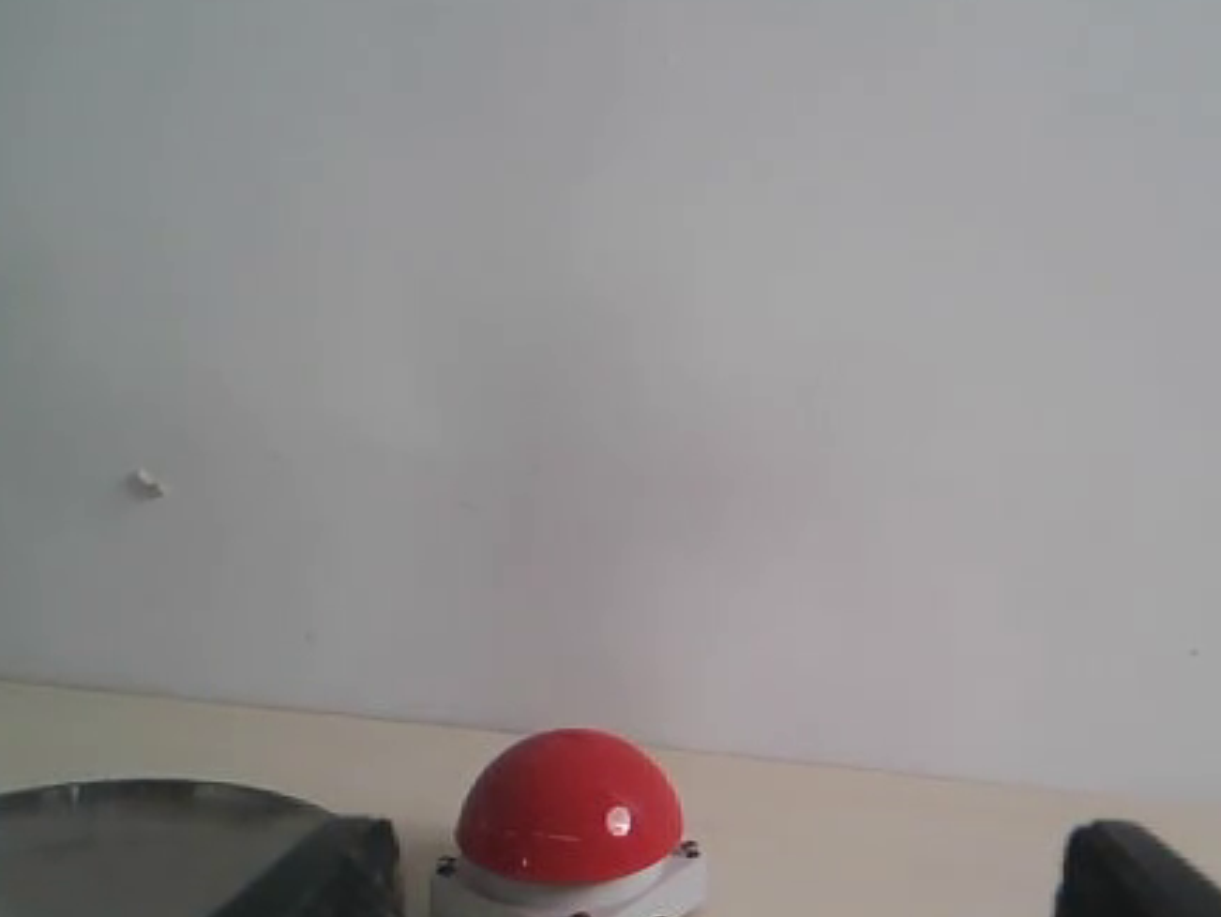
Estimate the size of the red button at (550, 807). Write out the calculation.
Physical size ~ 8.5 cm
Edges: (462, 807), (679, 807)
Size in the image = 679 - 462 = 217 px
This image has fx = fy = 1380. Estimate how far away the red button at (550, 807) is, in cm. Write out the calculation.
Depth = focal length * physical size / size in the image = 1380 * 8.5 / 217 = 54.1 cm
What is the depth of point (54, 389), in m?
0.740
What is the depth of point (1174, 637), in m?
0.661
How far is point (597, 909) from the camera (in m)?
0.522
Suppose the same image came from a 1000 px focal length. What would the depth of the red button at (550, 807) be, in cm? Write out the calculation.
Depth = focal length * physical size / size in the image = 1000 * 8.5 / 217 = 39.2 cm
